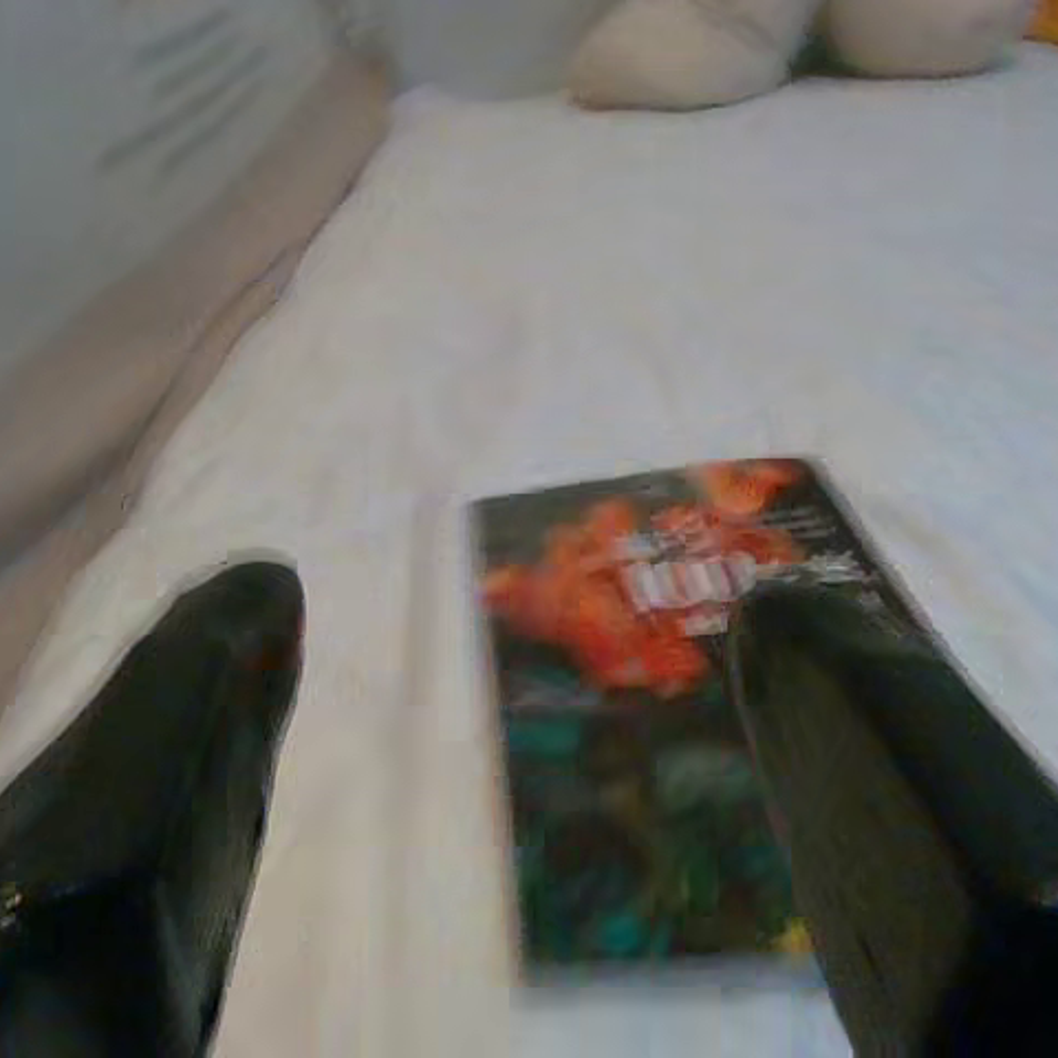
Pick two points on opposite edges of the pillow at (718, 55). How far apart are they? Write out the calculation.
Physical size ~ 23.9 cm
Edge pixels: (578, 55), (794, 55)
Apparent size = 794 - 578 = 216 px
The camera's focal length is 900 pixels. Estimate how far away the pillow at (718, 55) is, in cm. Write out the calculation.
Depth = focal length * physical size / apparent size = 900 * 23.9 / 216 = 99.6 cm
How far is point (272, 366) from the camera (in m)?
0.56
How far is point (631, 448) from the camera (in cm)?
43.0
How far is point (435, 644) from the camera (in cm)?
33.5
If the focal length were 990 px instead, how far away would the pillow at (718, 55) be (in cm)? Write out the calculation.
Depth = focal length * physical size / apparent size = 990 * 23.9 / 216 = 109.5 cm
